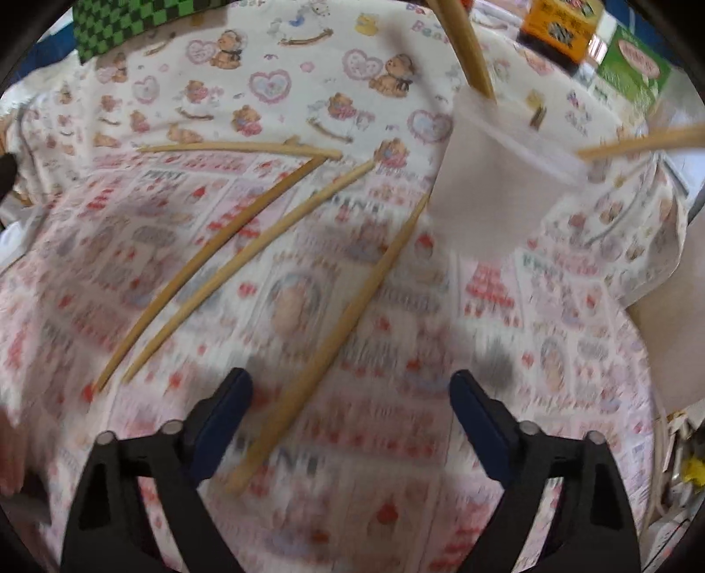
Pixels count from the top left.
The translucent plastic cup seen at (x=498, y=176) sits 11.6 cm from the camera.
Between point (x=550, y=303) and point (x=254, y=324), the one lying at greater depth is point (x=550, y=303).
As the crow flies, point (x=550, y=303) to the translucent plastic cup seen at (x=498, y=176) is 11.6 cm.
The nearer to the camera, of point (x=211, y=274) and point (x=189, y=195), is point (x=211, y=274).
The distance of point (x=152, y=145) from point (x=465, y=292) is about 33.5 cm.
The camera sees point (x=152, y=145) at a depth of 20.0 cm.
